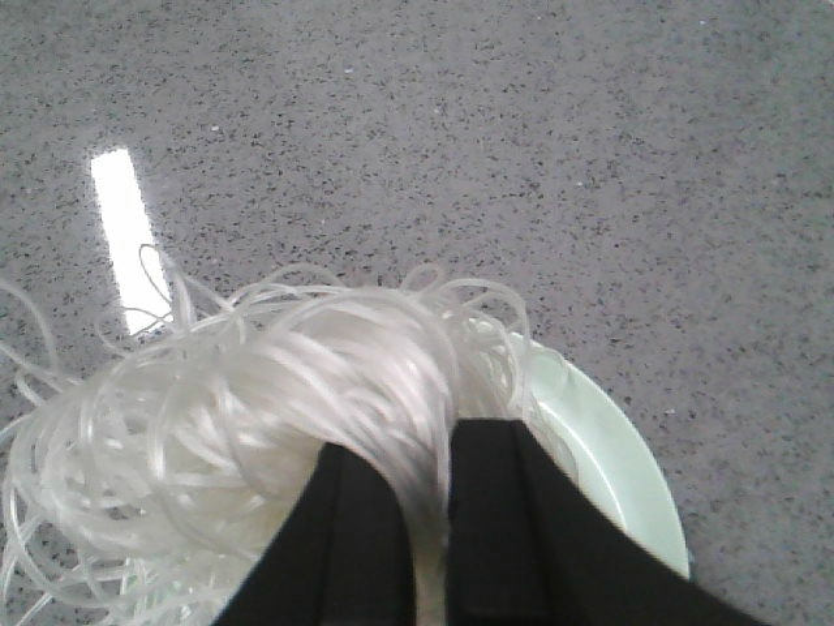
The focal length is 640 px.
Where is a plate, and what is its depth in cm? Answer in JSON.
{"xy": [620, 476], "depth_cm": 23.3}
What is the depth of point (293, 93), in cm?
38.9
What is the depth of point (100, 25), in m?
0.443
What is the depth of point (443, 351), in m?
0.125
